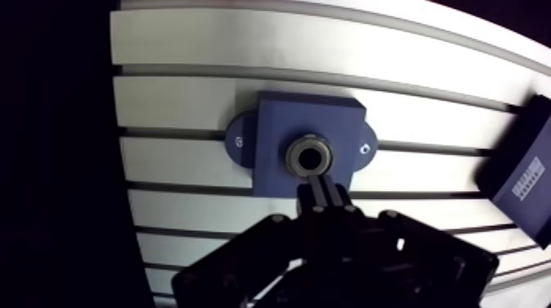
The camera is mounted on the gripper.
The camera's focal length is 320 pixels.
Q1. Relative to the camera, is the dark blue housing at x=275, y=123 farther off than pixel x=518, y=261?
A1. no

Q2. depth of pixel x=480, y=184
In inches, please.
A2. 10.5 inches

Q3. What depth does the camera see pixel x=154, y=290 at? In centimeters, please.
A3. 31.9 centimeters

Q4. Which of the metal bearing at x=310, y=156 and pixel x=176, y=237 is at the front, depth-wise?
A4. the metal bearing at x=310, y=156

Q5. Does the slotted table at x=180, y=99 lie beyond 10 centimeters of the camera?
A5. yes

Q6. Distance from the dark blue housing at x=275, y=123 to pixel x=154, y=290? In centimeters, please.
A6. 24.3 centimeters

